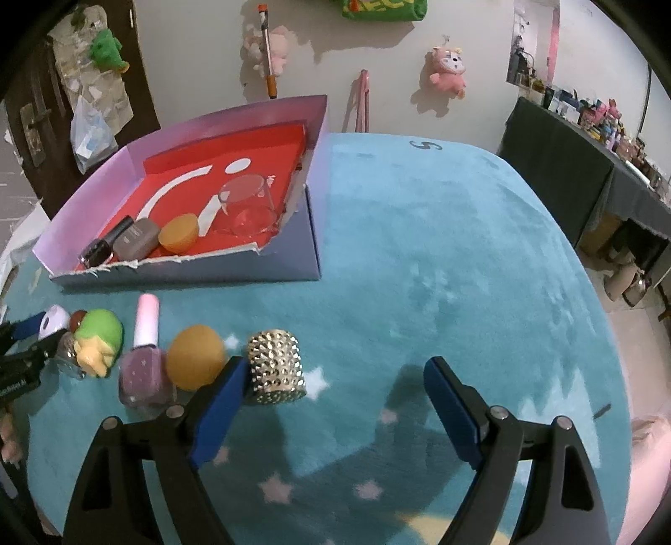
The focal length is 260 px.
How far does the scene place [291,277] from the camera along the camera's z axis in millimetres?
156

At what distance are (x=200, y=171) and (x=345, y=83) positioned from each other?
38.59 inches

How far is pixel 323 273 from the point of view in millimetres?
165

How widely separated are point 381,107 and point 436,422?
1.246 metres

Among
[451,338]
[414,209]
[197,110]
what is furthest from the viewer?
[197,110]

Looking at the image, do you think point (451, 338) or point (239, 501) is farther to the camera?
point (451, 338)

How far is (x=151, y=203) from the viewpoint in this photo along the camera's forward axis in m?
0.241

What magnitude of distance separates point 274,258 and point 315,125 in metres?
0.220

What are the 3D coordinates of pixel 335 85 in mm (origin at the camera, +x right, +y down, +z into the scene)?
(-2, -902, 865)

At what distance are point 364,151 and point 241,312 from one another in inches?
9.31

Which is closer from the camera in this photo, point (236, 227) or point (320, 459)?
point (320, 459)

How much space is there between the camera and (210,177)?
0.257m

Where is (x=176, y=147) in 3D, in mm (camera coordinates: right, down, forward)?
(-222, -200, 266)

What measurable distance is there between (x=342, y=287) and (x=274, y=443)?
0.321ft

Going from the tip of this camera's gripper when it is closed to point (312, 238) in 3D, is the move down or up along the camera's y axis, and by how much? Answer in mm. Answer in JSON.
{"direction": "up", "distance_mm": 64}

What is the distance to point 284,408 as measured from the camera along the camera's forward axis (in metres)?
0.117

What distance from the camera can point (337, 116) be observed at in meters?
0.999

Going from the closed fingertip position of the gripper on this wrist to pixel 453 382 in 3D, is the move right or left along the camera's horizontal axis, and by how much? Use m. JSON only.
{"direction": "right", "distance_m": 0.044}

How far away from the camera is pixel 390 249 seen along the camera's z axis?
175 mm

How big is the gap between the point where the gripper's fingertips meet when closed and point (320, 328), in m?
0.023

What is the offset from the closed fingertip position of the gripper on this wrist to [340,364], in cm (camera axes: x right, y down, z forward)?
(0.1, 0.2, 0.0)

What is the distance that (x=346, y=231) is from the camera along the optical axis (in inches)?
7.38

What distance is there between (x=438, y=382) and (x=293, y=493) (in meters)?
0.084

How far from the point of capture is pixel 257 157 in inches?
10.42

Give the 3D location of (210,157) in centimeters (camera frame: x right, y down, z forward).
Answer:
(-16.7, -17.7, 27.9)

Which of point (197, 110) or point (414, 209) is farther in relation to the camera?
point (197, 110)

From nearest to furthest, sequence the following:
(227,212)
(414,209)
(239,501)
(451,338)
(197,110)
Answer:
(239,501), (451,338), (227,212), (414,209), (197,110)
